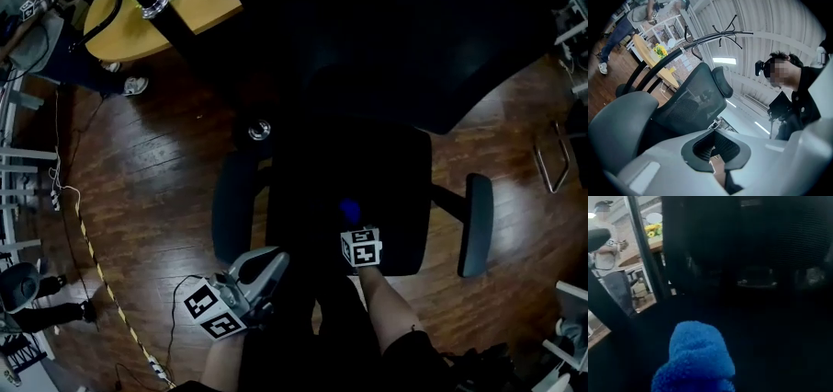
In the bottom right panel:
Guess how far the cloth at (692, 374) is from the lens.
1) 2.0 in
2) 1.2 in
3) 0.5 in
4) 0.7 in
1
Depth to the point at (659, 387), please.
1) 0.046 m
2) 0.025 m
1
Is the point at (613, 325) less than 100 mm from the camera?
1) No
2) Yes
1
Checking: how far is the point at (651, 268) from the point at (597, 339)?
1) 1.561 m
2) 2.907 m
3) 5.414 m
1
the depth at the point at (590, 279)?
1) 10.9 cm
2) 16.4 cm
2
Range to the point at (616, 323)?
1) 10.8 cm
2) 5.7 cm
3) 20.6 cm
3
